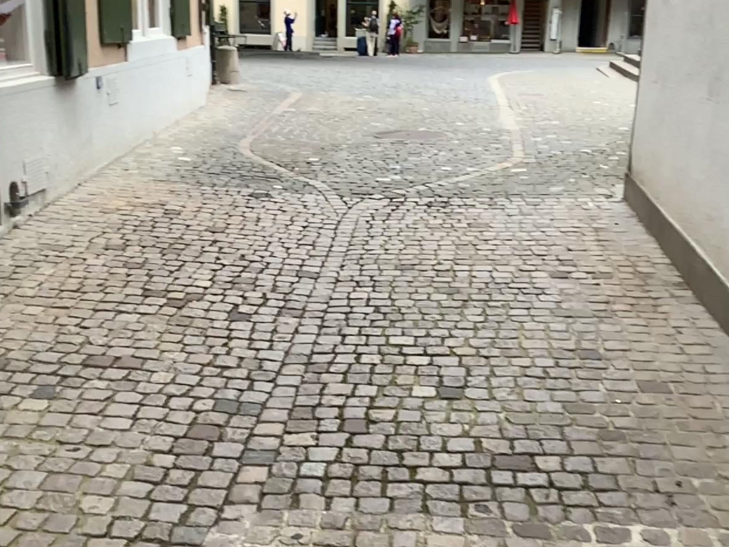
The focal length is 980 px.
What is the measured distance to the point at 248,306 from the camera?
13.9 ft

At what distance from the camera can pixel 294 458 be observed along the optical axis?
2.93 m

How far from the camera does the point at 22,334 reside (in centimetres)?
379

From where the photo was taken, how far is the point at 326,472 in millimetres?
2841

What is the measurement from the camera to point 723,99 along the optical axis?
4.16 m

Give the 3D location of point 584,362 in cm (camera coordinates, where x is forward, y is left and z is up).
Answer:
(366, -82, -33)

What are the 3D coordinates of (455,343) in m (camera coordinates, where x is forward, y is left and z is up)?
(3.85, -0.36, -0.28)

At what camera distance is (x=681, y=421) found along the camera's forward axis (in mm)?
3170

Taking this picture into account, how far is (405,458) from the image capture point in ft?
9.60

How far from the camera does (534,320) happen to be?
4.10 metres

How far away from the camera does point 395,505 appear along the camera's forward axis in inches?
105

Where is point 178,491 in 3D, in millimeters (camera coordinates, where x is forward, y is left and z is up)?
(2723, 521, -612)
